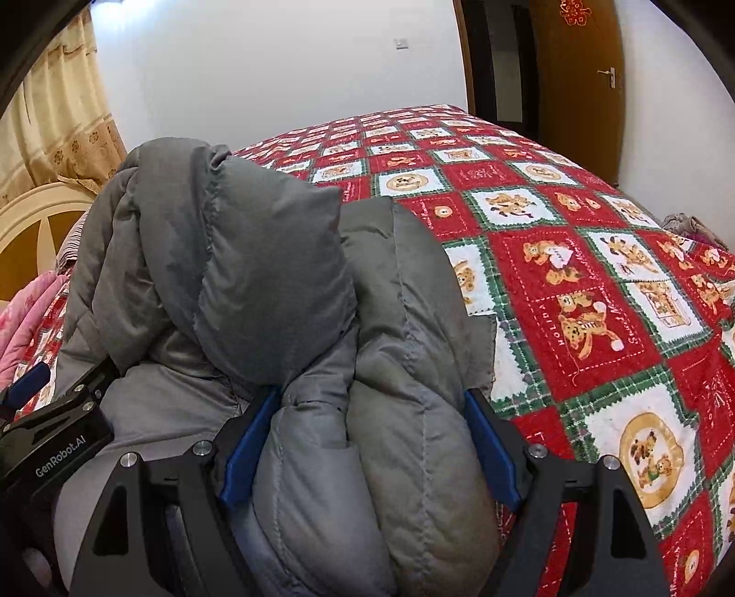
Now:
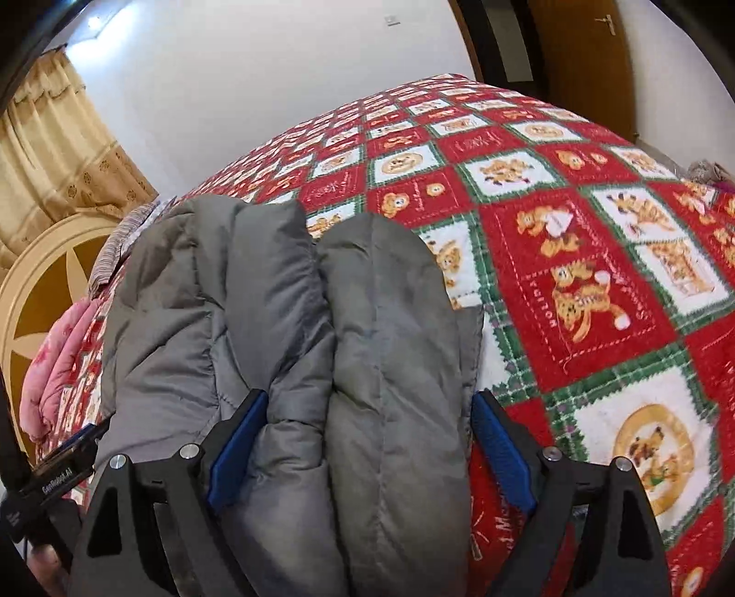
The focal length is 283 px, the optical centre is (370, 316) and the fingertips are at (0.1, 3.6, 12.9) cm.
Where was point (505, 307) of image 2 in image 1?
[518, 325]
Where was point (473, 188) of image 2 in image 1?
[480, 216]
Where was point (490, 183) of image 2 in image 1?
[496, 213]
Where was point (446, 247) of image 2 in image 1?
[459, 266]
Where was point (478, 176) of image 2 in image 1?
[484, 205]
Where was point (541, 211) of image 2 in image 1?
[544, 244]
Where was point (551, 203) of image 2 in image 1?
[552, 238]
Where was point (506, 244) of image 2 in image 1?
[515, 269]
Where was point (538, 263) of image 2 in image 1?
[545, 290]
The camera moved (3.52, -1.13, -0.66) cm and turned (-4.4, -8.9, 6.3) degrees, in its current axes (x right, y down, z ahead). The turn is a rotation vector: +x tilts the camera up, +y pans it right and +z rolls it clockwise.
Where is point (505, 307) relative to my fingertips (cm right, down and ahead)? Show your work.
In image 1: (518, 325)
Lens distortion: too large to triangulate
Depth ≈ 13.9 cm
Right of the camera ≈ 7.2 cm
Down from the camera ≈ -0.4 cm
From the fingertips = (right, down, depth) - fingertips = (7.2, -0.4, 13.9) - (0.1, 3.6, 12.9) = (7.1, -4.0, 1.0) cm
Between the fingers? no
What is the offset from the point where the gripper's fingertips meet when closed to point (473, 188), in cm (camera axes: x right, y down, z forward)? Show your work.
In image 1: (480, 216)
Lens distortion: significant, but it mostly cancels in the depth
Corrected for the turn = (480, 216) rotated by (4.4, 8.9, -6.3) degrees = (524, 167)
Parallax in x = 524 - 473 = 51 px
Pixels from centre = 524 - 370 = 154 px
Depth = (focal length × move right - pixels from centre × move ahead) / parallax = (283 × 3.52 - 154 × (-0.66)) / 51 = (996.16 - (-101.64)) / 51 = 1097.8 / 51 = 21.5 cm
Right of the camera ≈ 8.9 cm
Down from the camera ≈ -10.9 cm
From the fingertips = (right, down, depth) - fingertips = (8.9, -10.9, 21.5) - (0.1, 3.6, 12.9) = (8.8, -14.5, 8.6) cm
Between the fingers? no
